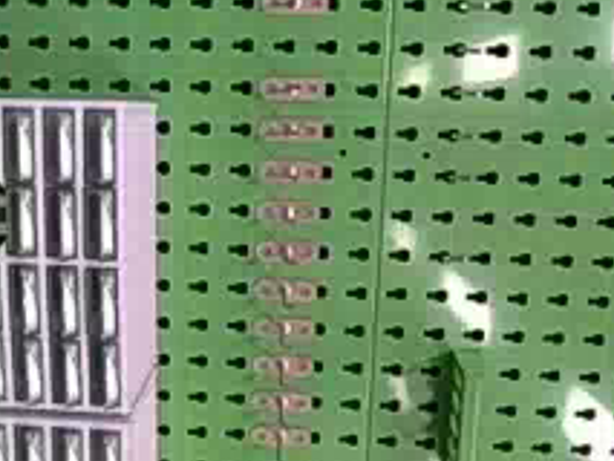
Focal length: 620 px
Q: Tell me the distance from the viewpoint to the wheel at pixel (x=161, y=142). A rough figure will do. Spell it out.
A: Wheel not found
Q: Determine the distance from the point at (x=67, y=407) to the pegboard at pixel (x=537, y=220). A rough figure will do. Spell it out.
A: Fifty-eight centimetres
